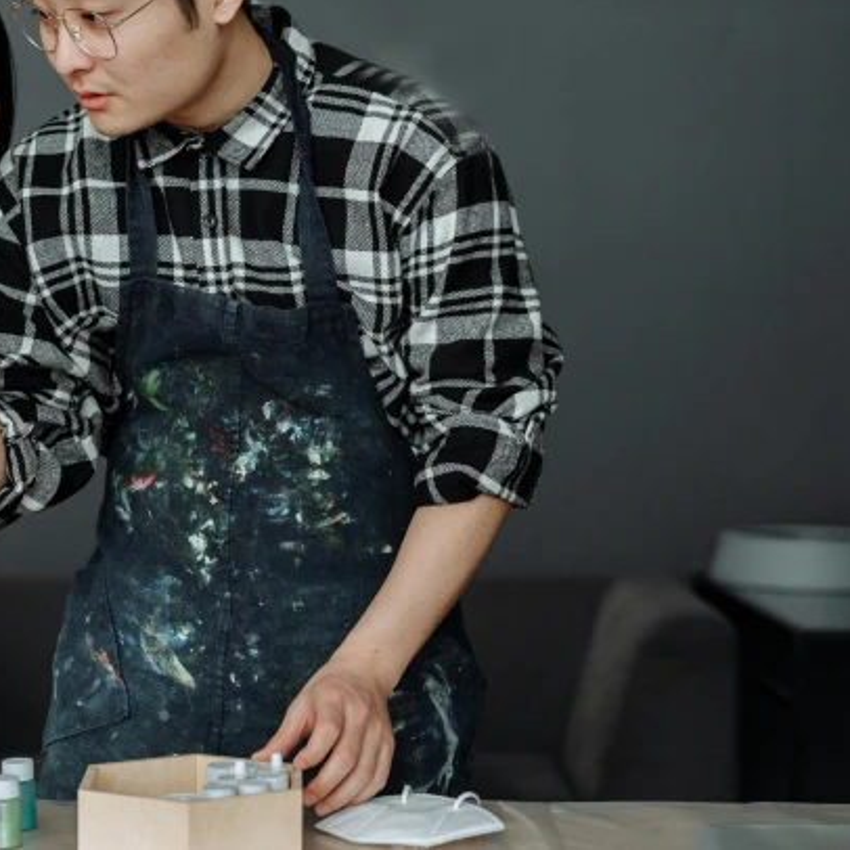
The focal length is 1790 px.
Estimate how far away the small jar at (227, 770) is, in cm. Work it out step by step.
Opposite edges: (205, 770), (256, 766)
Actual size: about 3.8 cm
Size in pixels = sqrt((256 - 205)^2 + (770 - 766)^2) = 51 px
Depth = focal length * actual size / size in pixels = 1790 * 3.8 / 51 = 133.4 cm
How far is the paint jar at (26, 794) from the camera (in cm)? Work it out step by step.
Opposite edges: (17, 756), (23, 831)
Actual size: about 6.0 cm
Size in pixels = sqrt((23 - 17)^2 + (831 - 756)^2) = 75 px
Depth = focal length * actual size / size in pixels = 1790 * 6.0 / 75 = 143.2 cm
